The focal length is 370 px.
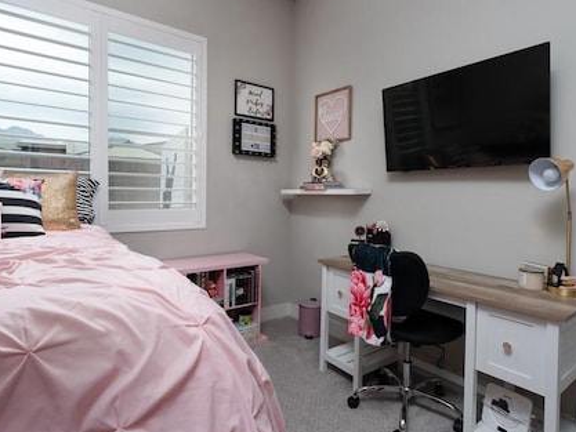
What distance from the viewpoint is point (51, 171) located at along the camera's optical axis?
2359mm

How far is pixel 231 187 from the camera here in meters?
3.16

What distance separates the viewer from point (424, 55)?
2.32 meters

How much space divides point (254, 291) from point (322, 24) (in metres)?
2.35

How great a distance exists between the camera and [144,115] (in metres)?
2.72

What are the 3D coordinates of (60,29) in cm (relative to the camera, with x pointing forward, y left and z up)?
(235, 146, 120)

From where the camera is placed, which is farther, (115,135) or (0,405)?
(115,135)

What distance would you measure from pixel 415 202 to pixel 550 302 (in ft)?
3.54

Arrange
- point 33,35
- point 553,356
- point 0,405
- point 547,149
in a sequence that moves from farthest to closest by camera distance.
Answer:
point 33,35 > point 547,149 > point 553,356 > point 0,405

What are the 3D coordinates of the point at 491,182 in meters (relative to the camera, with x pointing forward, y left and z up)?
(2.03, -1.15, 0.19)

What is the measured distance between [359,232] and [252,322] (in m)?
1.13

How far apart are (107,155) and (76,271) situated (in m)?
1.60

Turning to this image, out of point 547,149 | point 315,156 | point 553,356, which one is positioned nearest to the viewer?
point 553,356

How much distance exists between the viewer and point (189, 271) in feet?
8.44

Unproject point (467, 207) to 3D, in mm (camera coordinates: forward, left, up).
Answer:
(2142, -1067, 52)

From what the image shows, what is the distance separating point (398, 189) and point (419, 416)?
1376 millimetres

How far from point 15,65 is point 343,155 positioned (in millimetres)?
2254

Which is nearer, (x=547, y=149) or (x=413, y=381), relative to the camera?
(x=547, y=149)

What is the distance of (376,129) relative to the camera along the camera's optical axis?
2.66m

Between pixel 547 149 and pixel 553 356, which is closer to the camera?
pixel 553 356

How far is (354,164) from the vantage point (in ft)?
9.38

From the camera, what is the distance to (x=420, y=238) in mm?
2402

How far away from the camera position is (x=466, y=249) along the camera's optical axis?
2155mm
